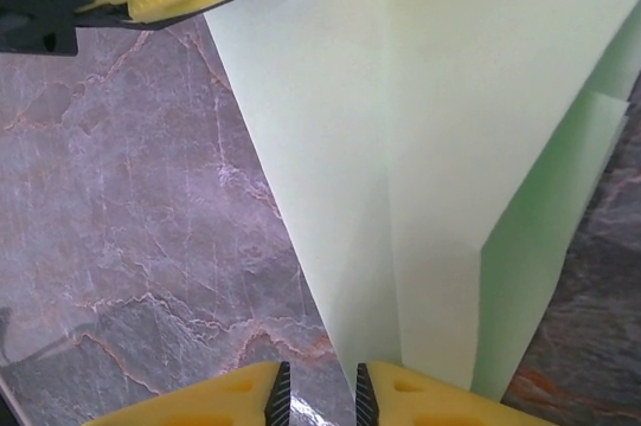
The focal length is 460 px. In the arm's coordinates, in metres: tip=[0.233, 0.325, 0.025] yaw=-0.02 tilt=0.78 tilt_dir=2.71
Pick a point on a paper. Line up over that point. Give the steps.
Paper: pixel (409, 75)
Going straight down, the gripper lands at: (355, 364)
Error right in the picture ≈ 0.012 m
Error up in the picture ≈ 0.060 m
Picture right, in the arm's axes = (cos(yaw), sin(yaw)) = (cos(-0.02), sin(-0.02)) = (1.000, -0.020)
Picture up, in the arm's axes = (-sin(yaw), cos(yaw)) = (0.020, 1.000)
Move = error right * picture right + error up * picture up = 0.012 * (1.000, -0.020) + 0.060 * (0.020, 1.000) = (0.013, 0.060) m
Goal = tip + move = (0.233, 0.325) + (0.013, 0.060) = (0.246, 0.385) m
Distance to move = sqrt(0.013^2 + 0.060^2) = 0.061 m
Lined up already (within 0.02 m)? 0.061 >= 0.02, so no
